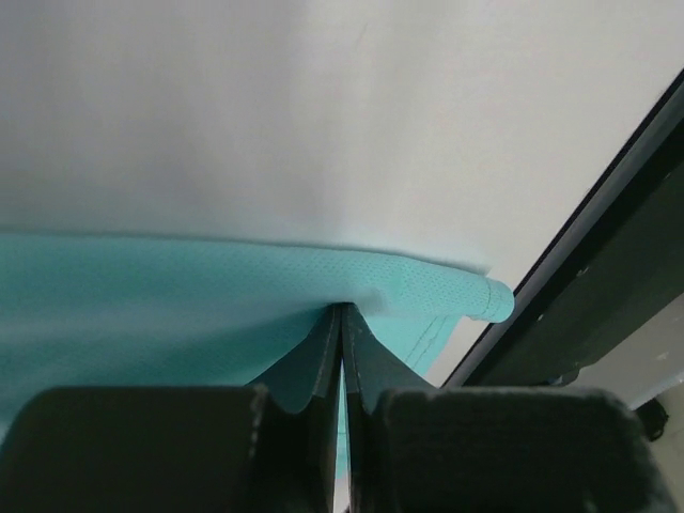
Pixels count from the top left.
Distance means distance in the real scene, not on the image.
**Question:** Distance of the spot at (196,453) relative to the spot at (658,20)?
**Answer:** 13.4 cm

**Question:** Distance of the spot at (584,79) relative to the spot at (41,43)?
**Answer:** 11.7 cm

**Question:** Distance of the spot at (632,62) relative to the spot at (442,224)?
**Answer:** 6.5 cm

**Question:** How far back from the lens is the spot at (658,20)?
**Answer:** 10.1 cm

